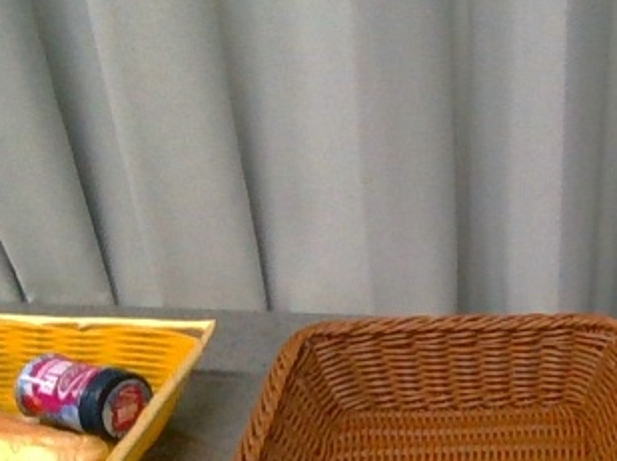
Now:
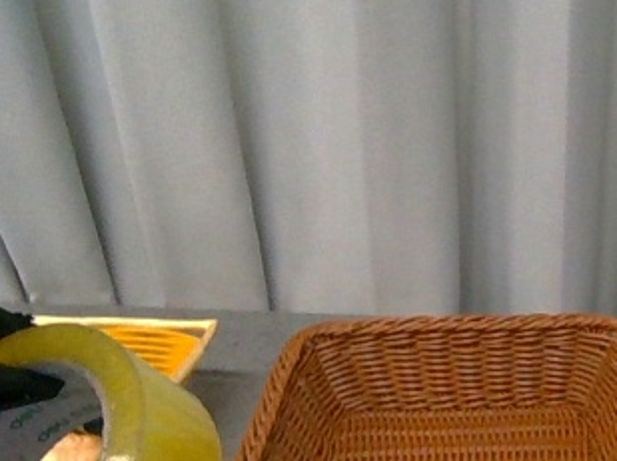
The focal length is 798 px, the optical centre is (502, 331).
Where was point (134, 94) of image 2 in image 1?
[132, 95]
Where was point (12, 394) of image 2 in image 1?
moved
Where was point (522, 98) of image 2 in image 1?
[519, 99]
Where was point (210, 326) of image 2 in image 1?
[208, 326]
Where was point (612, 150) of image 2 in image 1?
[608, 150]
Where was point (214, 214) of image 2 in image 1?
[212, 214]
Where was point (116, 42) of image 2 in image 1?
[114, 43]
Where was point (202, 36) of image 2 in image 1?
[200, 37]
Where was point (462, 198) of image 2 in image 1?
[459, 198]
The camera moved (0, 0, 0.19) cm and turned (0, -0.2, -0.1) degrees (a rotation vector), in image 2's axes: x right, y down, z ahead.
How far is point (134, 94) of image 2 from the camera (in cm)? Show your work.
Same point in image 1: (132, 95)
Lens distortion: small
With the camera's turn undone = (132, 95) rotated by (0, 0.2, 0.1) degrees = (136, 95)
Parallax in x = 136 - 134 = 2 px, too small to triangulate
Depth by eye: about 59.3 cm
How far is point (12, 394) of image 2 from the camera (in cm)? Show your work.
Same point in image 1: it moved, so can't triangulate
Depth by eye: about 26.1 cm
